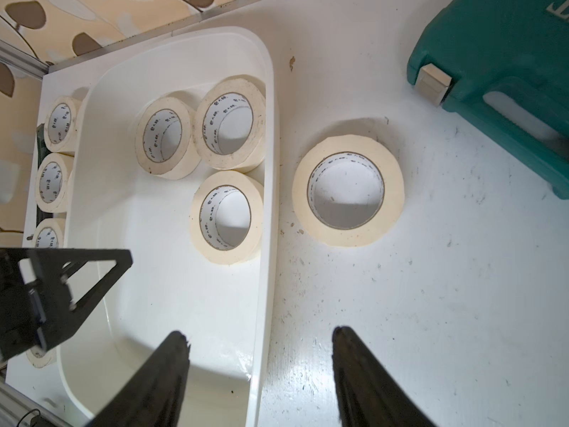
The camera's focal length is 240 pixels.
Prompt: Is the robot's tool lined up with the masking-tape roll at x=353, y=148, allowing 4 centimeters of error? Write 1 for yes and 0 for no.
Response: 0

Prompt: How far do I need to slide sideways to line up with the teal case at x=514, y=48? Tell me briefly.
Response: Approximately 21.3 centimeters to the right.

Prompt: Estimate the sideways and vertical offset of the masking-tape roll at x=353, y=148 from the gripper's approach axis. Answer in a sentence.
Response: It's 10.2 centimeters to the right and 2.8 centimeters up in the gripper's frame.

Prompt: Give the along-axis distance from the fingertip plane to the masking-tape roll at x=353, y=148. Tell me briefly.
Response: Roughly 19.9 centimeters.

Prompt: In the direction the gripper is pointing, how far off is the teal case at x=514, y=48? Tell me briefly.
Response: Something like 17.5 centimeters.

